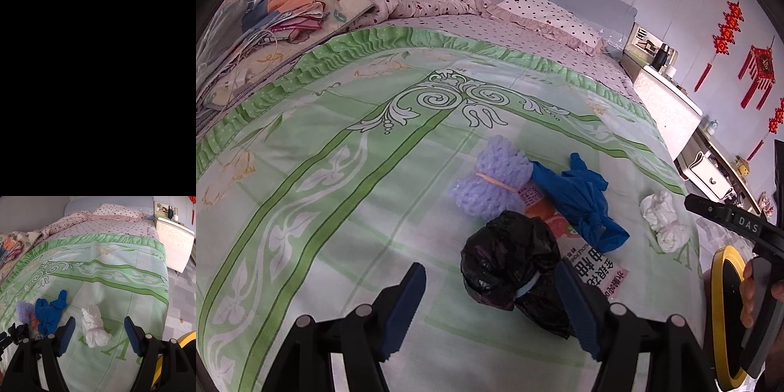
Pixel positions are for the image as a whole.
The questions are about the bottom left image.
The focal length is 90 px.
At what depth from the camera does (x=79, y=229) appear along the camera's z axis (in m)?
0.812

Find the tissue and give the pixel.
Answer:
(95,328)

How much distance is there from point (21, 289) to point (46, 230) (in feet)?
3.147

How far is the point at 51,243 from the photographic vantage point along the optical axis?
631 mm

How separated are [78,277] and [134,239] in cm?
37.3

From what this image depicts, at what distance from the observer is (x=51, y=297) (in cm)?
26.3

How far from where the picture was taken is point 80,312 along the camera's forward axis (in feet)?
0.692

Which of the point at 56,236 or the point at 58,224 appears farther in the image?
the point at 58,224

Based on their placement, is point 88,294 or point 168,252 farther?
point 168,252

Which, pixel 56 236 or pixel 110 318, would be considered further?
pixel 56 236

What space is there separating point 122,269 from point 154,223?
3.707 ft

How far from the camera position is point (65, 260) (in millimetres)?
391

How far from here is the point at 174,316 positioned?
56.7 cm

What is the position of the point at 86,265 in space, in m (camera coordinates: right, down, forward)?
(-0.042, -0.103, 0.325)

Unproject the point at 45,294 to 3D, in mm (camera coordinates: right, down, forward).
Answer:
(-179, 1, 278)

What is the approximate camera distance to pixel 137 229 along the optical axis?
1.925ft

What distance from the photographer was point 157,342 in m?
0.061

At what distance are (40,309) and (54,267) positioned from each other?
245 millimetres
